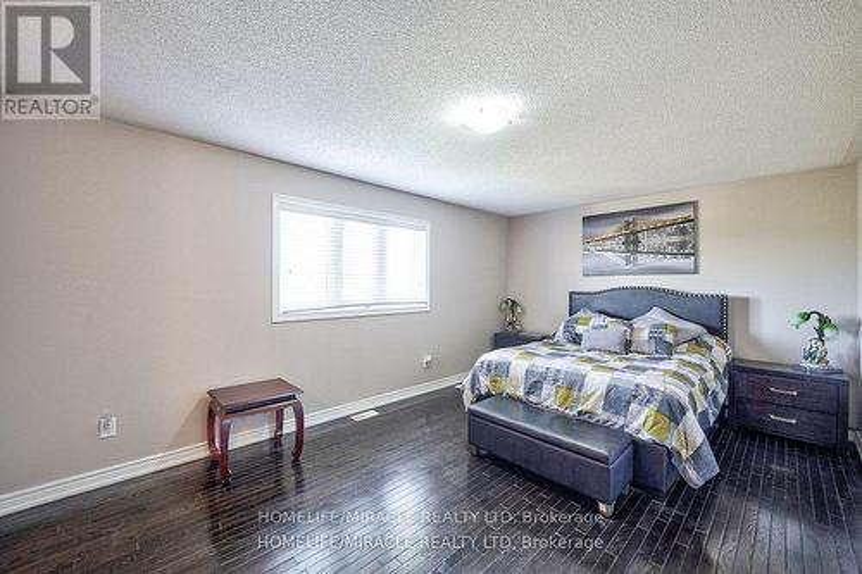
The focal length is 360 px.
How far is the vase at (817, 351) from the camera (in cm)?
310.4
